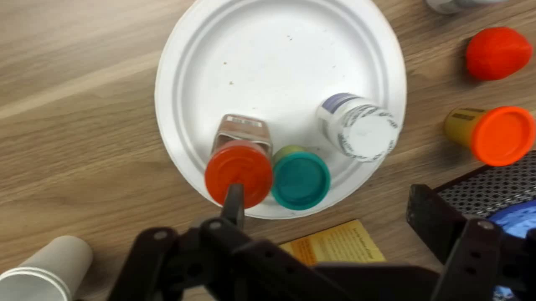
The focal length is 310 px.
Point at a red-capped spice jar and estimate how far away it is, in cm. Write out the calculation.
Position in the image: (239, 164)
Opposite edges: (206, 168), (272, 178)
Span in the image = √((272 − 206)² + (178 − 168)²) = 67 px
Real span ≈ 4.2 cm
Depth = focal length × real span ÷ span in the image = 310 × 4.2 ÷ 67 = 19.4 cm
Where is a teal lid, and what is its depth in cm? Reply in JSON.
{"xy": [302, 178], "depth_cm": 25.6}
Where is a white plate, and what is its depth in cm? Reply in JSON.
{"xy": [263, 55], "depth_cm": 27.3}
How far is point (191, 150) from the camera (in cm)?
28.3
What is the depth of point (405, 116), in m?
0.301
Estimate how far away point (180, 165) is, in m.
0.282
